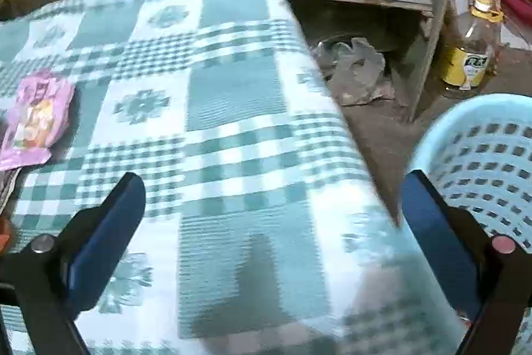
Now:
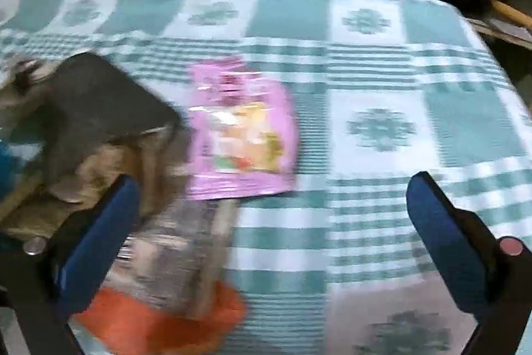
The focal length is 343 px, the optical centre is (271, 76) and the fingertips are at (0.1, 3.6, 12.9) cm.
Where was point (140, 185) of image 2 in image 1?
out of view
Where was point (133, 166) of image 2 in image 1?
out of view
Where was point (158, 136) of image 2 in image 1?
out of view
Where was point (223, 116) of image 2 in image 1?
[29, 113]
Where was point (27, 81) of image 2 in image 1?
out of view
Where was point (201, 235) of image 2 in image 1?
[0, 192]
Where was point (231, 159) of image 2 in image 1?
[24, 141]
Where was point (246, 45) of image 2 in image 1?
[64, 58]
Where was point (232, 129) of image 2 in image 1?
[32, 121]
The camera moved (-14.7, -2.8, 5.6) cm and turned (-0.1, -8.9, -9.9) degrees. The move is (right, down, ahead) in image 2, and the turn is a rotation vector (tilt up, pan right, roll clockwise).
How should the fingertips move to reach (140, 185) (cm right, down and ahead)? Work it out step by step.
Match in image 1: out of view, so can't triangulate
Depth ≈ 15.4 cm
Right of the camera ≈ -6.5 cm
Down from the camera ≈ 5.4 cm
Offset = (right, down, depth) - fingertips = (-6.5, 5.4, 15.4) - (0.1, 3.6, 12.9) = (-6.6, 1.8, 2.5) cm
Between the fingers? no
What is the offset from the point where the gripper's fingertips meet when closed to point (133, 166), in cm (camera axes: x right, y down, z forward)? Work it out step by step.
Match in image 1: out of view, so can't triangulate
Depth ≈ 15.0 cm
Right of the camera ≈ -6.6 cm
Down from the camera ≈ 4.3 cm
Offset = (right, down, depth) - fingertips = (-6.6, 4.3, 15.0) - (0.1, 3.6, 12.9) = (-6.7, 0.7, 2.1) cm
Between the fingers? no
